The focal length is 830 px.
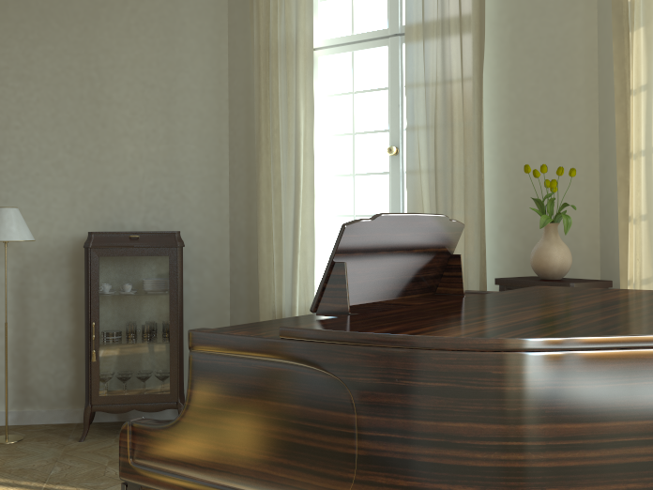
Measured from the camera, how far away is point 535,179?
15.8 ft

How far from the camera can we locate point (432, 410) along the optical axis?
1.65m

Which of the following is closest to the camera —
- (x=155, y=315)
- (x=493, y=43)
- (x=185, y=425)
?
(x=185, y=425)

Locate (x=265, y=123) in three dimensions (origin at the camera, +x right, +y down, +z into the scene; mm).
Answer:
(-424, -838, 5700)

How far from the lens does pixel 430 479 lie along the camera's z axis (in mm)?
1655

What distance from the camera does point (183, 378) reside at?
18.4 feet

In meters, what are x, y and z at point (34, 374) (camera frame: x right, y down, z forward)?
(-2.11, 0.93, 5.92)

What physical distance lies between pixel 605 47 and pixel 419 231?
99.1 inches

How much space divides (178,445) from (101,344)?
3.65 m

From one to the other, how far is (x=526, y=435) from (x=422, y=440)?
0.65ft

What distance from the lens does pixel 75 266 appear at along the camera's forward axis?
596 centimetres

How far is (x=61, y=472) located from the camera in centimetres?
475

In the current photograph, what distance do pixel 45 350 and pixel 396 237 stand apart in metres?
4.21

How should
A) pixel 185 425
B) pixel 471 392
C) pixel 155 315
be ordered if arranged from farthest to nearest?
pixel 155 315
pixel 185 425
pixel 471 392

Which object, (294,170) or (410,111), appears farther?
(294,170)

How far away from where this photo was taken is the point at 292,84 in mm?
5563

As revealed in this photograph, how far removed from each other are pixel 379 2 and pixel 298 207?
156 cm

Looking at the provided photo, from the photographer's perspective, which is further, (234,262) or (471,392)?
(234,262)

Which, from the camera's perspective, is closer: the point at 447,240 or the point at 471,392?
the point at 471,392

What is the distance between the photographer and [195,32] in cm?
608

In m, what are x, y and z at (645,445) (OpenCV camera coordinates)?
(0.62, 0.39, 1.68)

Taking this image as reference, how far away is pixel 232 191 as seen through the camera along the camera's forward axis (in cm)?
613

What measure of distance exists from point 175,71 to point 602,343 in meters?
4.93
